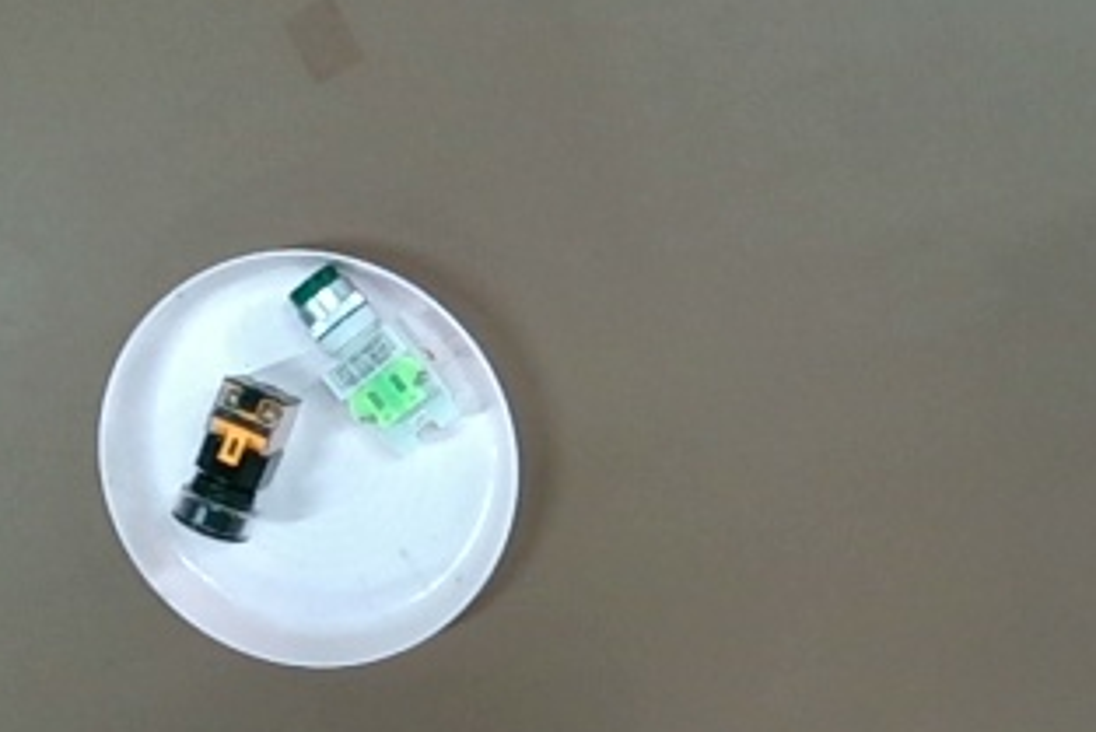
Was the camera aimed too far left to have the plate at (323, 593) centred?
[A] yes [B] no
[B]
Turned upside down by a half turn, would the image show the plate at (323, 593) in its left half?
[A] no [B] yes
[A]
